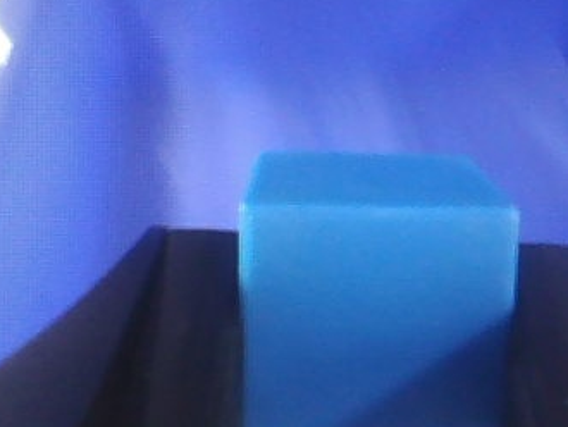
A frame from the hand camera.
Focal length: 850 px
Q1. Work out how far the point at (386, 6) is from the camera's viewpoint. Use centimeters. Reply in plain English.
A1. The distance between the lens and the point at (386, 6) is 54.8 cm.

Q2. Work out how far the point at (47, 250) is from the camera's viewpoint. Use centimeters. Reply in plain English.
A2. The distance between the lens and the point at (47, 250) is 33.9 cm.

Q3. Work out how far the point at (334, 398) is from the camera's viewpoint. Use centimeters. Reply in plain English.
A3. The distance between the lens and the point at (334, 398) is 10.7 cm.

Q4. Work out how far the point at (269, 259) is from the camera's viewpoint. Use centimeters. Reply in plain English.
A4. The distance between the lens and the point at (269, 259) is 10.0 cm.

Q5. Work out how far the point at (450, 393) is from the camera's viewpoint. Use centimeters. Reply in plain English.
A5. The distance between the lens and the point at (450, 393) is 10.6 cm.

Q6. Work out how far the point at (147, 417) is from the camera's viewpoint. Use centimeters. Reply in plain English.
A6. The distance between the lens and the point at (147, 417) is 8.5 cm.

